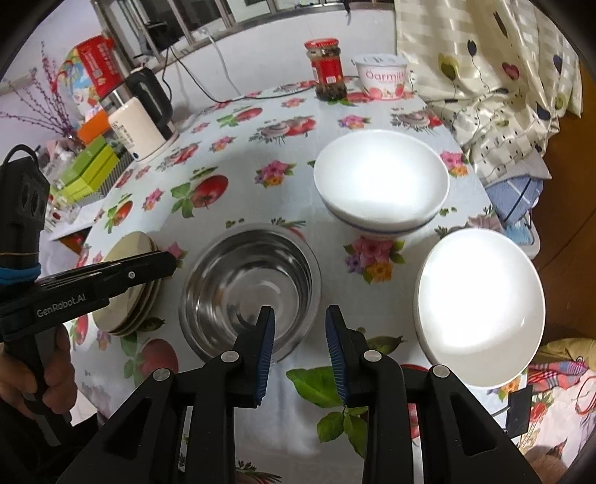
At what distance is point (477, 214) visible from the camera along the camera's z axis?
0.636ft

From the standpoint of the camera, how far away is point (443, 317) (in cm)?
14.8

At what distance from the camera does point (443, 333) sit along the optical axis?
0.152m

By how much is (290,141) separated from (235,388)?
349 millimetres

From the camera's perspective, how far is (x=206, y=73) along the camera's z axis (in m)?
0.535

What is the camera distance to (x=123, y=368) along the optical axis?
205 mm

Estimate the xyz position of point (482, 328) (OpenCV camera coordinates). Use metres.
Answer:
(0.161, 0.065, 0.144)

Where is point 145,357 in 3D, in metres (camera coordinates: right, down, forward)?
(-0.179, 0.123, 0.207)

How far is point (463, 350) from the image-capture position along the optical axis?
5.57 inches

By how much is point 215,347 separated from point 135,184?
474 mm

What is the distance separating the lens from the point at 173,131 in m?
0.483

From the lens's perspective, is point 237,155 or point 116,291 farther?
point 237,155

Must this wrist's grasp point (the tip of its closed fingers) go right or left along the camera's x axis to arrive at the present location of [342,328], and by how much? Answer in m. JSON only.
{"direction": "right", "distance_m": 0.019}

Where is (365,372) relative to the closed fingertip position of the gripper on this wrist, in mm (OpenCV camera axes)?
(23, 6, -58)

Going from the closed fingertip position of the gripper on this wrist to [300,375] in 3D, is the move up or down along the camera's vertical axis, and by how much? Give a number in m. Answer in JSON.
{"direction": "down", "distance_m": 0.063}

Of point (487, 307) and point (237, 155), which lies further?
point (237, 155)

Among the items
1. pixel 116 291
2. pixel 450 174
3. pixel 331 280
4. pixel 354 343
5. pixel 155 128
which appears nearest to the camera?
pixel 354 343

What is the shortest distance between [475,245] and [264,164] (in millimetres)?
285

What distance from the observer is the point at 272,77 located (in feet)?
1.824

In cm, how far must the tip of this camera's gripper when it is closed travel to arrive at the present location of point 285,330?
6.9

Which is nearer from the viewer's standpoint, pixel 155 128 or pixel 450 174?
pixel 450 174

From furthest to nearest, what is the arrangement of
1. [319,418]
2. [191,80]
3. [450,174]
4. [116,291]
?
[191,80], [450,174], [319,418], [116,291]

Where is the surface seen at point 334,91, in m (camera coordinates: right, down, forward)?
(0.074, -0.321, 0.369)

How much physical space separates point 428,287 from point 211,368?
12.7 cm

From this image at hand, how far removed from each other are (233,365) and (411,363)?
0.146m

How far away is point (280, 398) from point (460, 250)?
0.179 meters

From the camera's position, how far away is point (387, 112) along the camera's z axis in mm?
332
